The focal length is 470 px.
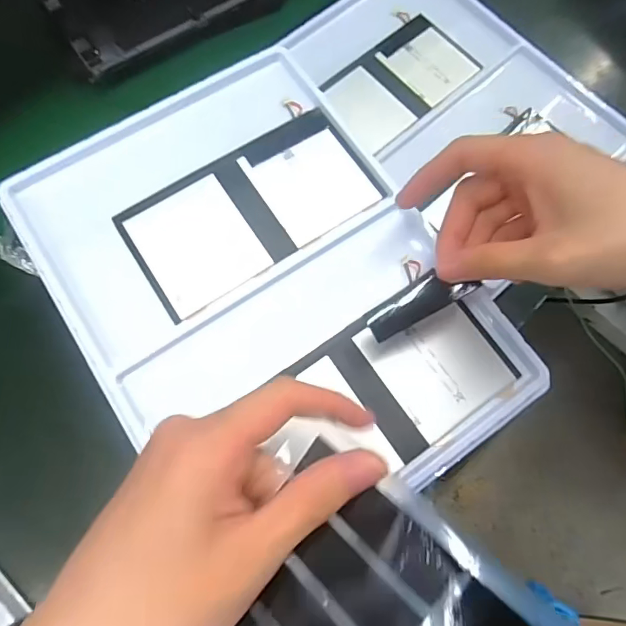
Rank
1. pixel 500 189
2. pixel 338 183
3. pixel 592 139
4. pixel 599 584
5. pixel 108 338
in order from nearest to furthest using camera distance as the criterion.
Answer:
pixel 500 189, pixel 108 338, pixel 338 183, pixel 592 139, pixel 599 584

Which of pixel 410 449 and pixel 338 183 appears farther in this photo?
pixel 338 183

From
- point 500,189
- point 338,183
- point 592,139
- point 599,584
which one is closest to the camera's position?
point 500,189

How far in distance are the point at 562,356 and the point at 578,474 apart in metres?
0.274

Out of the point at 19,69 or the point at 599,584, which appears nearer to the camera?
the point at 19,69

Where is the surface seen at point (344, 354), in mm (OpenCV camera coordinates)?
(21, 27, 310)

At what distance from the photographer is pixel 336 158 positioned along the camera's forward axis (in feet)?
1.155

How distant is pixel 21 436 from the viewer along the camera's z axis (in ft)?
1.239

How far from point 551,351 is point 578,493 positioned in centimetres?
33.1

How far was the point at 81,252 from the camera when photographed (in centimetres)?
31.9

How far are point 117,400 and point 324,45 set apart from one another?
1.290ft

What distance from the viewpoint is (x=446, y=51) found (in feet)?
1.605

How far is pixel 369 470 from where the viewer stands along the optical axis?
17.3cm

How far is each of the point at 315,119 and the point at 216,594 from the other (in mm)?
317

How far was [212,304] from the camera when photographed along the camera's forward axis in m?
0.316

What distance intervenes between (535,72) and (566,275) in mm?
364

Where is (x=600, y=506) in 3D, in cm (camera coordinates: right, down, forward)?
(65.5, 44.0, 109.4)

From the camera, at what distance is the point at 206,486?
167mm

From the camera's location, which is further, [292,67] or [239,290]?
[292,67]

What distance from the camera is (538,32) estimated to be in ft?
1.835

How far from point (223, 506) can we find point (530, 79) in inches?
19.95

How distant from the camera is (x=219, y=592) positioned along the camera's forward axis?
0.543 ft

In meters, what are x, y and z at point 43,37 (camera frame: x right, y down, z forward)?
(-0.289, -0.296, 0.500)
